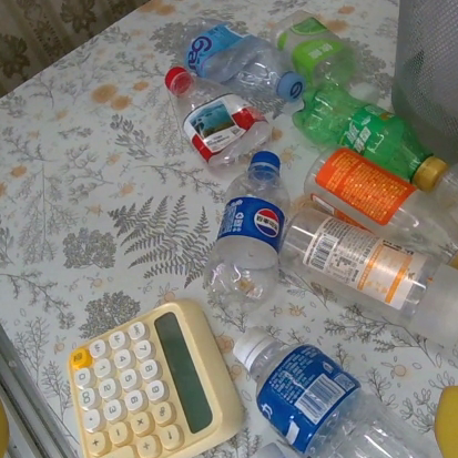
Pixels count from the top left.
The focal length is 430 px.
The left-right offset of the yellow calculator with respect to the end effector is 4.8cm to the left.
The blue label at (307,385) lies to the gripper's right.
The lateral correction needed for the green bottle at (335,118) is to the right.
Looking through the wrist camera, the vertical separation between the gripper's forward line and the green bottle at (335,118) is 0.6cm up.
